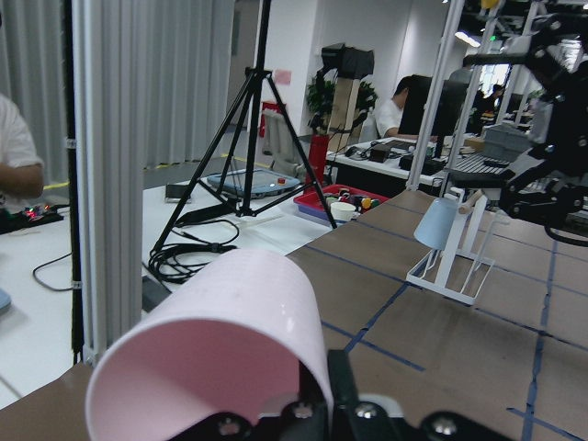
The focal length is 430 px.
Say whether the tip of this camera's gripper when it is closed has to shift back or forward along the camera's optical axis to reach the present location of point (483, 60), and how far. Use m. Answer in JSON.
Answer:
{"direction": "forward", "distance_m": 0.157}

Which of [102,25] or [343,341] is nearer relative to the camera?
[102,25]

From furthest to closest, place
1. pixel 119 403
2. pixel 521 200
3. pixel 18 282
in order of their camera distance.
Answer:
pixel 18 282 → pixel 521 200 → pixel 119 403

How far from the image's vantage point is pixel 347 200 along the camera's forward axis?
1.505 m

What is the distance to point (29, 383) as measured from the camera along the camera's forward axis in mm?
577

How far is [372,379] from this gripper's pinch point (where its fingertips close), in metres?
0.432

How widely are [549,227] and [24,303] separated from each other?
0.808m

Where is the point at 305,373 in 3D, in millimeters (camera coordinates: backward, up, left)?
(-136, -48, -3)

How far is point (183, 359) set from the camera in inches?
6.69

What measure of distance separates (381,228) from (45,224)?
86.3 cm

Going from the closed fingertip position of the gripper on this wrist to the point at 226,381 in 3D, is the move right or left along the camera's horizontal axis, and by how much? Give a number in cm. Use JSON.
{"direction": "left", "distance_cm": 4.2}

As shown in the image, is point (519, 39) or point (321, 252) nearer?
point (519, 39)

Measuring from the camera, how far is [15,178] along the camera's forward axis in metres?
1.337

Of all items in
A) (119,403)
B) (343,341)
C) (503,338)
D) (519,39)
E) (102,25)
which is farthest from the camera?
(503,338)

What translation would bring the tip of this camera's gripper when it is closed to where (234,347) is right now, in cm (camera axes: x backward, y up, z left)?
(-3.2, 0.1, 4.0)

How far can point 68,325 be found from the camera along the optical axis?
70.6 cm

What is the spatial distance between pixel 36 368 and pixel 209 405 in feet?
1.854

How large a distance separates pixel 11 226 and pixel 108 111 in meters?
0.772

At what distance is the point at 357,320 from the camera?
2.260 feet

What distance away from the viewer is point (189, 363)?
17.2 centimetres

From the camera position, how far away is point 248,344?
0.646 ft

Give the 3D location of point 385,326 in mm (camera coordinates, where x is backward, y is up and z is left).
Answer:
(-681, -167, -142)

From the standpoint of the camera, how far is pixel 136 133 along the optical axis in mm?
458

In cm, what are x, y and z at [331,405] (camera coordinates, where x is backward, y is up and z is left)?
(-11.8, -5.1, -1.0)

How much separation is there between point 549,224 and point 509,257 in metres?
0.756

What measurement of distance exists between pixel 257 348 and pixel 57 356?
568mm

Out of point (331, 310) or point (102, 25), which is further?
point (331, 310)
